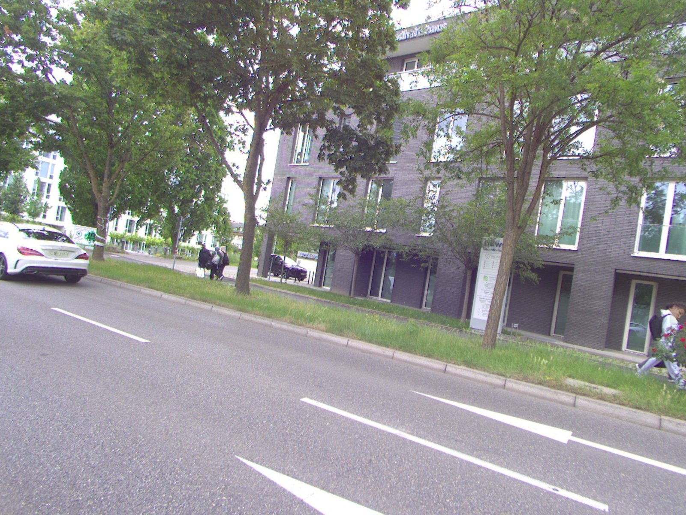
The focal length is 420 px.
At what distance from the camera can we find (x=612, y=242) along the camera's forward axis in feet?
48.6

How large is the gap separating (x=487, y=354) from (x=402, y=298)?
559 inches

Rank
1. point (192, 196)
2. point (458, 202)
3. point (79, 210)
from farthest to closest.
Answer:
point (192, 196) > point (79, 210) > point (458, 202)

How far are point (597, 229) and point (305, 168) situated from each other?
16079 millimetres

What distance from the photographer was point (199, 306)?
10.7 metres

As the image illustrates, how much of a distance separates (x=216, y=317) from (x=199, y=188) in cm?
3198

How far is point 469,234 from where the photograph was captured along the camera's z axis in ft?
50.7

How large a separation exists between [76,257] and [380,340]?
26.8 feet

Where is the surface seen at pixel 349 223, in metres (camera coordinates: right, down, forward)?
(0.27, -1.31, 17.17)

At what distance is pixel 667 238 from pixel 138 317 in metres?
16.3

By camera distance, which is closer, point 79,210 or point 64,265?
point 64,265

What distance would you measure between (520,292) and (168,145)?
15.9m

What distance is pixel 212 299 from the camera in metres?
11.1

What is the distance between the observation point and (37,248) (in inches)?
419

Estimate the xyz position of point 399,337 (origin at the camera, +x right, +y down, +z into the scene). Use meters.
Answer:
(1.14, 1.54, 8.32)

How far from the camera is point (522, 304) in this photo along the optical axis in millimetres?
17908

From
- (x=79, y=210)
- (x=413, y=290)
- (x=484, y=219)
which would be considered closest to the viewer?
(x=484, y=219)

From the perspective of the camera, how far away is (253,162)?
12.3m

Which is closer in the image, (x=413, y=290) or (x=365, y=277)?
(x=413, y=290)

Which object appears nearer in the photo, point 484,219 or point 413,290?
point 484,219

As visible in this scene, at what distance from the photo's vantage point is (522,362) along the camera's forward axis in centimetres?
732

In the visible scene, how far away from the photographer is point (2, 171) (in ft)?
95.6

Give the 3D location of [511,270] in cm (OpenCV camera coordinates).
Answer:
(354, 27, 865)
